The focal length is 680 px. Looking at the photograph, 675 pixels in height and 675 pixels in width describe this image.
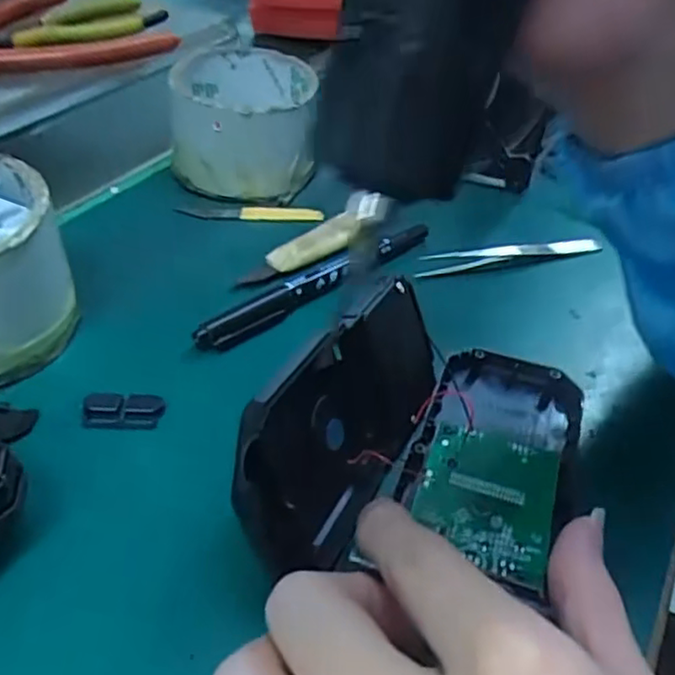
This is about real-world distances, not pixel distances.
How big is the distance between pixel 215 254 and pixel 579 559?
21.6 cm

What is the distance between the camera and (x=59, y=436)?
0.814ft

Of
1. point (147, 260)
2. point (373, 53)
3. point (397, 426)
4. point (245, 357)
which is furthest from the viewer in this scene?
point (147, 260)

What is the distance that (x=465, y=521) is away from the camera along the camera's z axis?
217 millimetres

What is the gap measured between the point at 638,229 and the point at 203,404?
0.171 m

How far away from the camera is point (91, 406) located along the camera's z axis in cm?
25.4

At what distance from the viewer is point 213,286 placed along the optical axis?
0.316m

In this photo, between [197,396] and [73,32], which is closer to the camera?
[197,396]

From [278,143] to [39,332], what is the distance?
160mm

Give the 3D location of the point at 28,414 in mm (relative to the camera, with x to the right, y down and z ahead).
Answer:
(-116, 29, 252)

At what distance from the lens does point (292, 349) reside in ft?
0.944

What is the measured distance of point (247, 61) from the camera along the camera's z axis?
0.393m

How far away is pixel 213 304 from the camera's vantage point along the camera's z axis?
12.10 inches

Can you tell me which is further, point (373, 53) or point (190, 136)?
point (190, 136)

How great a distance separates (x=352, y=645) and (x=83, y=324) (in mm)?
191

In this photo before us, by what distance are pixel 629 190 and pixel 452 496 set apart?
0.110m

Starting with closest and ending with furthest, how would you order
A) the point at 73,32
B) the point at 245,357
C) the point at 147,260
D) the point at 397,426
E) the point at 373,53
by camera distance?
the point at 373,53, the point at 397,426, the point at 245,357, the point at 147,260, the point at 73,32

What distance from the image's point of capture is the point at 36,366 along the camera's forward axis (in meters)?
0.266

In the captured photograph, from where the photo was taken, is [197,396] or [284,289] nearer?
[197,396]

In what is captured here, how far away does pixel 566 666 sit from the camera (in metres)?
0.127

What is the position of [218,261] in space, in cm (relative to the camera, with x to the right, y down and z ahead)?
(-5.8, -3.7, 32.9)

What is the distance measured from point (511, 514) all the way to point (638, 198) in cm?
10.6

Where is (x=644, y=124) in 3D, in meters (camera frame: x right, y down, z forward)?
(0.076, -0.053, 0.167)
